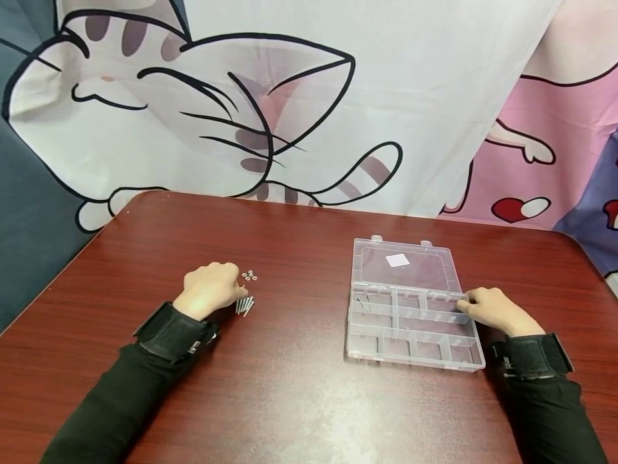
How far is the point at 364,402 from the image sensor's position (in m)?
0.40

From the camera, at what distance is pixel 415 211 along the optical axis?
2.231 feet

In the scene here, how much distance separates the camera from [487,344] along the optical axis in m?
0.48

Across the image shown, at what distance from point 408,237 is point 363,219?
0.362ft

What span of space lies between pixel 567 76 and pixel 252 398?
2.209 ft

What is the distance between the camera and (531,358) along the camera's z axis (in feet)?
1.17

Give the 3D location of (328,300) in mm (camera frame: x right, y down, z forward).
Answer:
(34, 129, 519)

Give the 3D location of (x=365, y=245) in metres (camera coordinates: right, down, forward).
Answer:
(0.116, 0.030, 0.617)

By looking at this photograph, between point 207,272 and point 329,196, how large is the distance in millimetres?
349

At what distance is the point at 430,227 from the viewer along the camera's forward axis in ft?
2.33

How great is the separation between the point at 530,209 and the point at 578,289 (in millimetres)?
199

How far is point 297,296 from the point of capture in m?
0.53

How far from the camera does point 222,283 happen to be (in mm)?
414

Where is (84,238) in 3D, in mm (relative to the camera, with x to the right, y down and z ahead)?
(-417, 13, 609)

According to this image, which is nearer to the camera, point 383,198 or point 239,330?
point 239,330

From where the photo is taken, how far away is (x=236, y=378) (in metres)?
0.43

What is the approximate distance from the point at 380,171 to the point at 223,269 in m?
0.37

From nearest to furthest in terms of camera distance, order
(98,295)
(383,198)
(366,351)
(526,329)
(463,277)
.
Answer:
(526,329) → (366,351) → (98,295) → (463,277) → (383,198)

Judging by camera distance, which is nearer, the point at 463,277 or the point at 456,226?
the point at 463,277

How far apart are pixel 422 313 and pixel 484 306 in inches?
3.78

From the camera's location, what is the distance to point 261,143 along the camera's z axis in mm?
603

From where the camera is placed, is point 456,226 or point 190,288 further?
point 456,226

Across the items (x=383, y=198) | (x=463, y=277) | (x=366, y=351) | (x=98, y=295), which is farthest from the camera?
(x=383, y=198)
